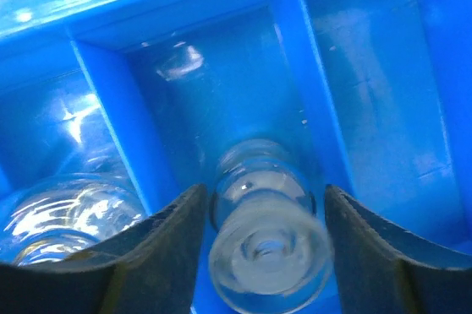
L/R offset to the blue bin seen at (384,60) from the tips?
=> Right: 6.9 centimeters.
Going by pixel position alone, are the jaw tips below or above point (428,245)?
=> Above.
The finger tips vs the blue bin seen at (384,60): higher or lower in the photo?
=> Lower.
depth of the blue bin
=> Approximately 19.0 centimeters.
